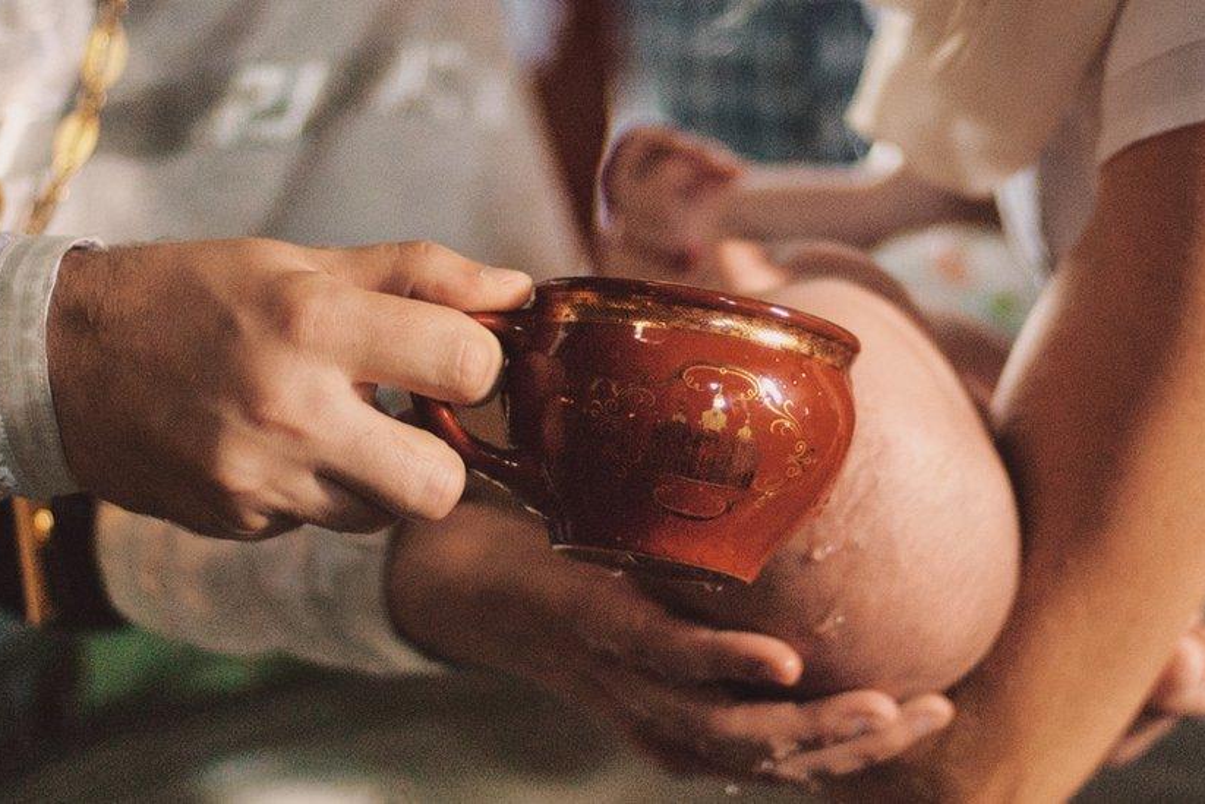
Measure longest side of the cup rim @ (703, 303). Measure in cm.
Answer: It comes to about 8.8cm.
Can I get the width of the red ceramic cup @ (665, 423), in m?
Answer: Something like 0.080m.
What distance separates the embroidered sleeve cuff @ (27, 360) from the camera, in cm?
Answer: Looks like 48.4cm.
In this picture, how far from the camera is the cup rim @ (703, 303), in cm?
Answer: It's roughly 46.1cm from the lens.
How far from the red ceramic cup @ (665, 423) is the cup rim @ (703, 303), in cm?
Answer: Looks like 3.4cm.
